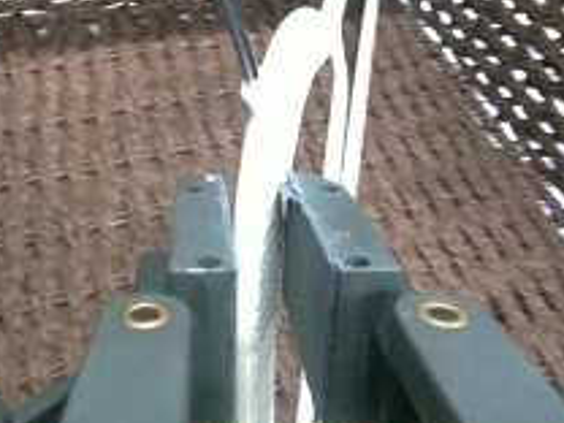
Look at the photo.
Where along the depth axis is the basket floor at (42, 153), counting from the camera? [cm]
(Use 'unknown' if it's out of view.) 21.8
